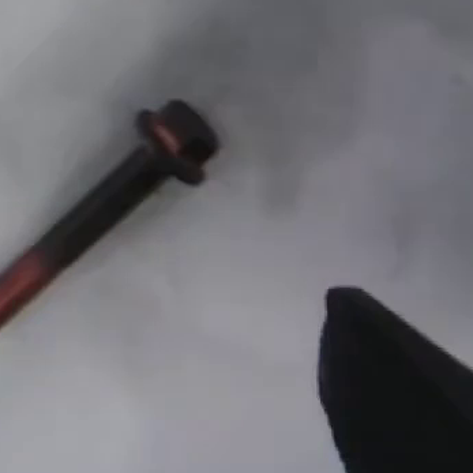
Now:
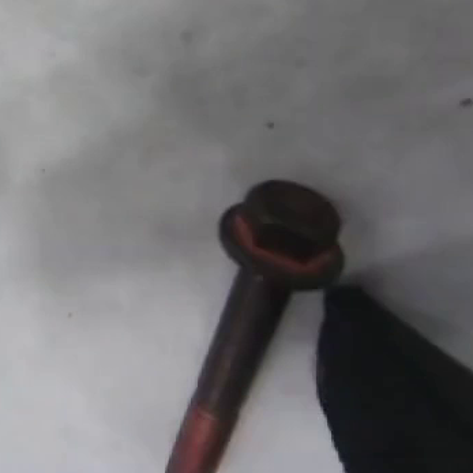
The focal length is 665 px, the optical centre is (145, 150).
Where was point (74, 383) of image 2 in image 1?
out of view
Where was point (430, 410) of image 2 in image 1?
on the gripper
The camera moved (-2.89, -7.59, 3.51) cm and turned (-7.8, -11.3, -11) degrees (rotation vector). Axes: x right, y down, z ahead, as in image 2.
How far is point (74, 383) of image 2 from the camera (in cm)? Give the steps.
In image 1: out of view, so can't triangulate
Depth by eye ≈ 14.5 cm
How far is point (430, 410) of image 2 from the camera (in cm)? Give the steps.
In image 1: it moves with the camera, so can't triangulate
Depth by eye ≈ 8.3 cm
